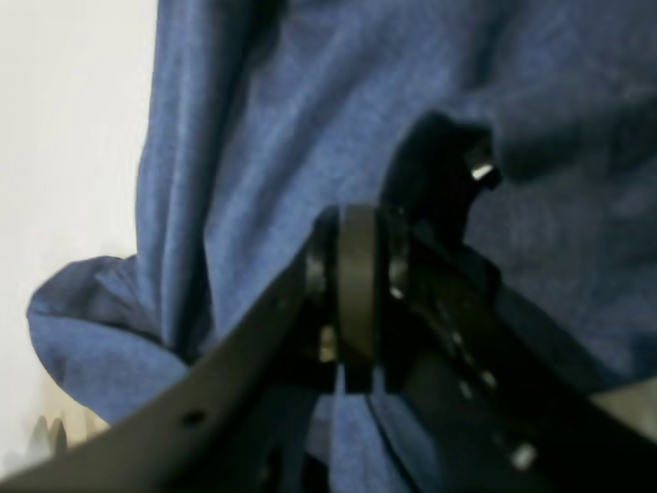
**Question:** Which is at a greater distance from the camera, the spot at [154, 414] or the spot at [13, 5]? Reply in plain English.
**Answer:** The spot at [13, 5] is more distant.

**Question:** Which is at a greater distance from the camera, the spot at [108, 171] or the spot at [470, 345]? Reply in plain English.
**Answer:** The spot at [108, 171] is more distant.

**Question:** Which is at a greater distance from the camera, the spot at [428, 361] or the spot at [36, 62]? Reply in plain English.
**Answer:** The spot at [36, 62] is more distant.

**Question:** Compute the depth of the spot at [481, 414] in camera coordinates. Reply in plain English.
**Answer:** 2.4 in from the camera.

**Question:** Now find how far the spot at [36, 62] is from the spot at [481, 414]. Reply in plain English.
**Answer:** ~15.1 in

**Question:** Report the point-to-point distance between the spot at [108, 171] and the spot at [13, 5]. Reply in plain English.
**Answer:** Roughly 6.7 in.

